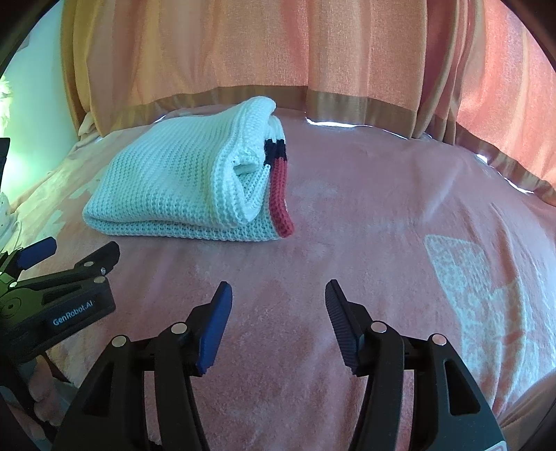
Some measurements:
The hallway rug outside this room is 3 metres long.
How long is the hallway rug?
3 metres
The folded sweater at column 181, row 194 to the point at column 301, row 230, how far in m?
0.117
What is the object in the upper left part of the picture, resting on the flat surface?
It is a folded, light aqua textured piece of fabric with a pink and dark trim.
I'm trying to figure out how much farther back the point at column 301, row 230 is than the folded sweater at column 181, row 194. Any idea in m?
0.044
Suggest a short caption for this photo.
A robotic gripper faces a folded aqua cloth on a mauve surface.
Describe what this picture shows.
Black gripper fingers reach over a mauve surface with a folded pale aqua textured cloth on it, and pinkish curtains hang behind.
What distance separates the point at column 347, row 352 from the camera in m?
0.076
